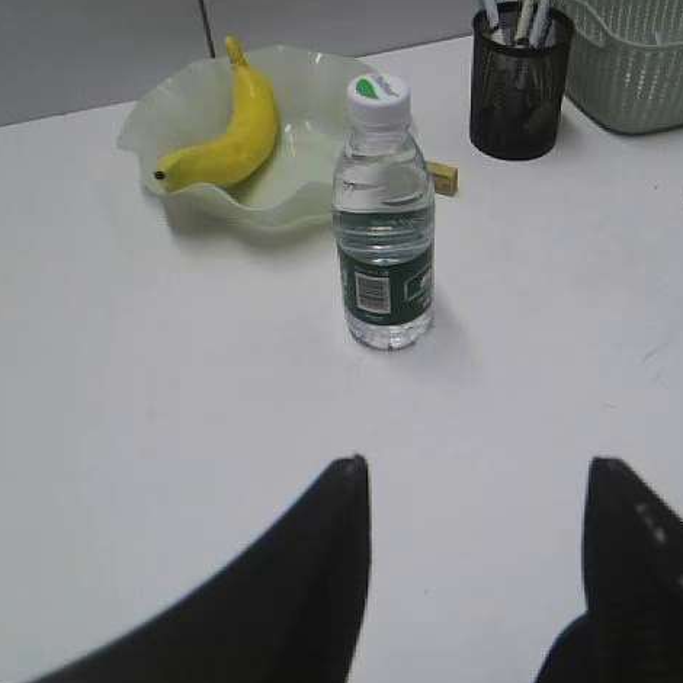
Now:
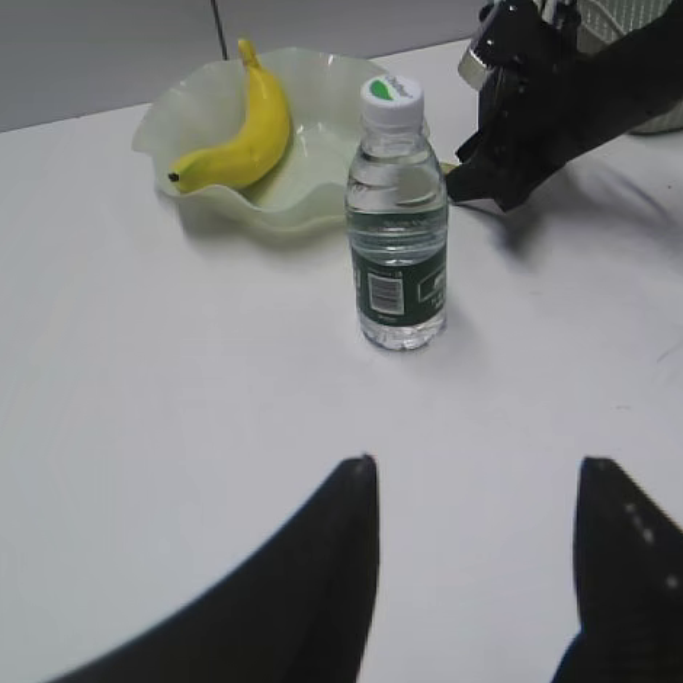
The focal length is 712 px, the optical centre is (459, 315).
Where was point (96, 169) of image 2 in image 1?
[81, 167]
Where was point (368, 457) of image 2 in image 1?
[359, 456]
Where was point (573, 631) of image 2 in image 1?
[559, 628]
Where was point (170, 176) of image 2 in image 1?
[156, 174]
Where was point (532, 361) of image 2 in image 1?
[519, 359]
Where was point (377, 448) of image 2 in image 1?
[366, 448]
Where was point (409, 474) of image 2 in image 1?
[396, 472]
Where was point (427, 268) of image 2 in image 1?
[415, 266]
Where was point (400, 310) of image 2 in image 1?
[387, 309]
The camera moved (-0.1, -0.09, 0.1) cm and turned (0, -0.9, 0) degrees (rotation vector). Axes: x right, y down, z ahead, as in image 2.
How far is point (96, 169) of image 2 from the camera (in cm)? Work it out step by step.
Match in image 1: (81, 167)
Lens distortion: small
Without the rotation = (81, 167) rotated by (0, 0.9, 0) degrees = (95, 168)
Parallax in x = 95 − 96 = -1 px, too small to triangulate
Depth by eye ≈ 58.8 cm
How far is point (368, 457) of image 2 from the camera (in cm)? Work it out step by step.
Match in image 1: (359, 456)
Lens distortion: small
Without the rotation = (359, 456) rotated by (0, 0.9, 0) degrees = (370, 456)
Parallax in x = 370 − 368 = 2 px, too small to triangulate
Depth by eye ≈ 40.6 cm
